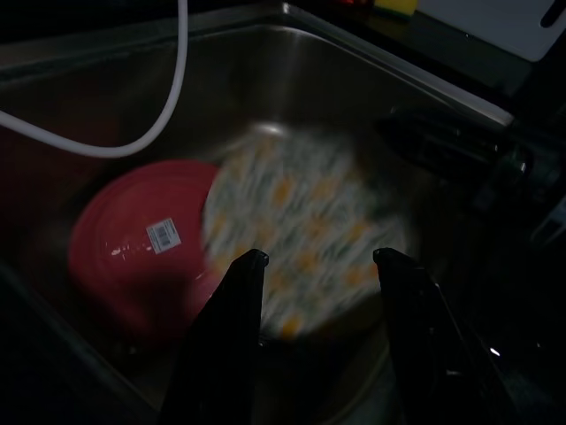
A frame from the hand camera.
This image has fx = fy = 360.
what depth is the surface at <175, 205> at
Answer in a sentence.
The camera is separated from the surface at <175, 205> by 388 mm.

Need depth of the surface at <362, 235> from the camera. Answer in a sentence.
The z-distance from the camera to the surface at <362, 235> is 328 mm.

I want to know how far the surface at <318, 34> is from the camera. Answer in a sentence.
From the lens, the surface at <318, 34> is about 524 mm away.

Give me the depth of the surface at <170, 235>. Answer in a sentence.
The surface at <170, 235> sits 368 mm from the camera.

